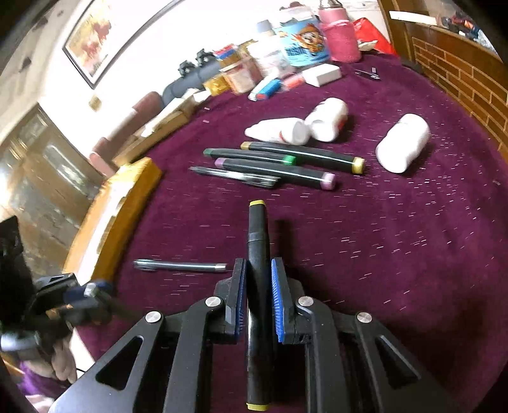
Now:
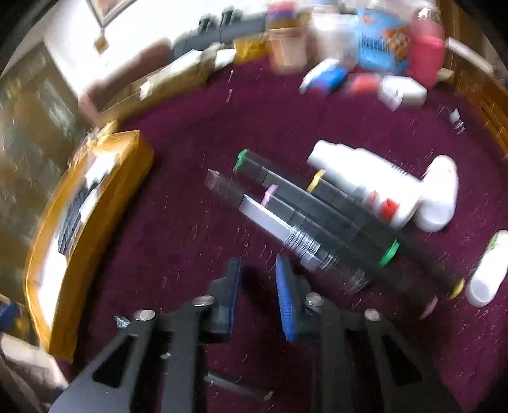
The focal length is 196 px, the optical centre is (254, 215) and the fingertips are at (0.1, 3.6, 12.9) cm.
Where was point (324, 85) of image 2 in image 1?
[262, 94]
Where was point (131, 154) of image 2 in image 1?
[143, 174]
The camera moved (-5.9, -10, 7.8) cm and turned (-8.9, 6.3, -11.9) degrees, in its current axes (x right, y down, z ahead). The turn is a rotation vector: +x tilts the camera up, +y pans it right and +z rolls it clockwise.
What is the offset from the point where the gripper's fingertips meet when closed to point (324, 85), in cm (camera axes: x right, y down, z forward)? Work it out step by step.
Match in image 1: (262, 94)
Lens distortion: too large to triangulate
Depth ≈ 21.5 cm
Right of the camera ≈ 9.6 cm
Down from the camera ≈ -17.9 cm
From the fingertips = (right, down, depth) - fingertips = (9.6, -17.9, 21.5) - (0.1, 3.6, 12.9) = (9.5, -21.5, 8.6) cm
Between the fingers? no
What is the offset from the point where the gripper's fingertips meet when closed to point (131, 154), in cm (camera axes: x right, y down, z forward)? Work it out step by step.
Match in image 1: (143, 174)
Lens distortion: too large to triangulate
Depth ≈ 19.0 cm
Right of the camera ≈ -14.5 cm
Down from the camera ≈ -7.1 cm
From the fingertips = (right, down, depth) - fingertips = (-14.5, -7.1, 19.0) - (0.1, 3.6, 12.9) = (-14.6, -10.7, 6.1) cm
Between the fingers? no
